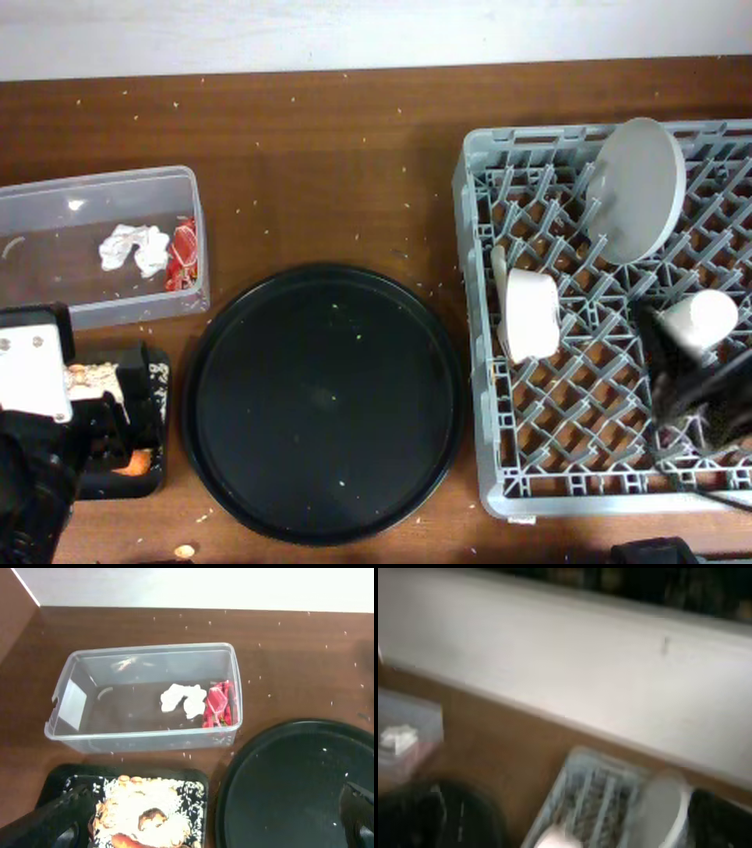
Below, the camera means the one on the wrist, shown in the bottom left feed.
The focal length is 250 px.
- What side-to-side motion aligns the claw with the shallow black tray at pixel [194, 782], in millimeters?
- 41 mm left
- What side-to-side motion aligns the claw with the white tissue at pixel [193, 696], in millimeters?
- 52 mm left
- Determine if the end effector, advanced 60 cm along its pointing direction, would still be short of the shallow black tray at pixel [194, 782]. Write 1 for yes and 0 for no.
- 0
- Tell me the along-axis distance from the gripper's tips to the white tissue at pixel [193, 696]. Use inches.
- 16.1 in
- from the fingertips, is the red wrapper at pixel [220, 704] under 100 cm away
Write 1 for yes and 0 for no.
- 1
